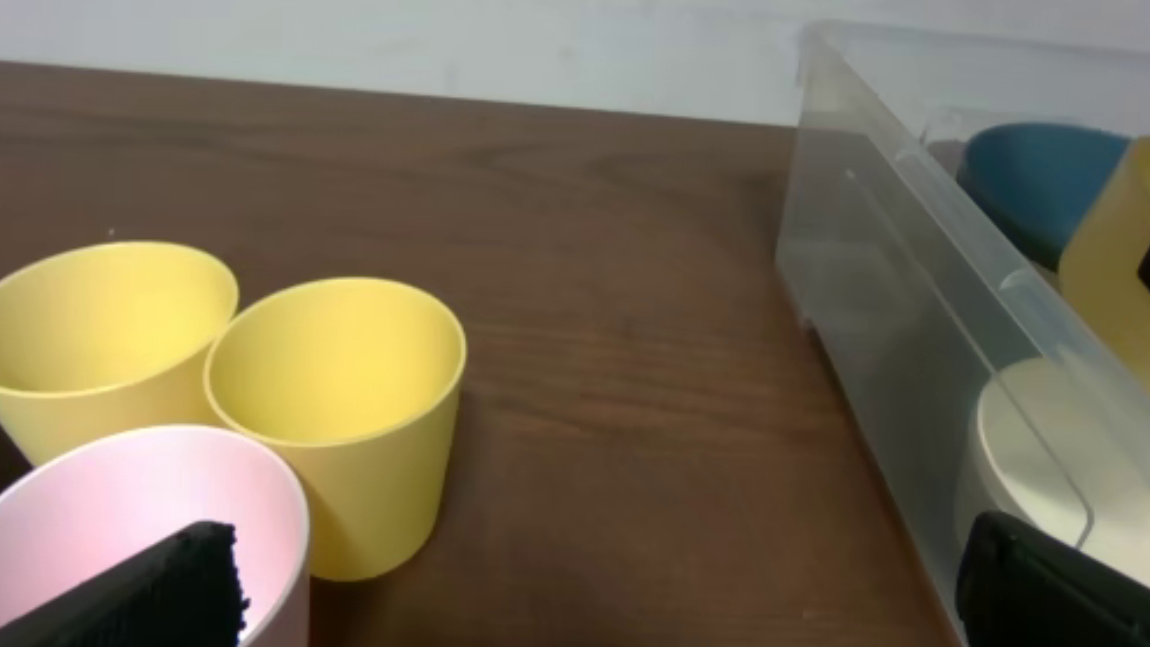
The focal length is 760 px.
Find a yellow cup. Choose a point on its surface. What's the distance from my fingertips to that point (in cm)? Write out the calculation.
Where the fingertips would meet: at (577, 557), depth ~ 9.5 cm
Yellow cup: at (338, 359), depth ~ 27.4 cm
Forward = object depth - fingertip depth = 27.4 - 9.5 = 17.9 cm
Right of the fingertips ~ -8.9 cm
Down from the fingertips ~ -0.9 cm
Distance = sqrt(forward**2 + right**2 + down**2) = sqrt(17.9**2 + (-8.9)**2 + (-0.9)**2) = 20.0 cm
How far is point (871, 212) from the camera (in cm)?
31.5
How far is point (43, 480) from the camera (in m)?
0.189
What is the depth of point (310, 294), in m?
0.258
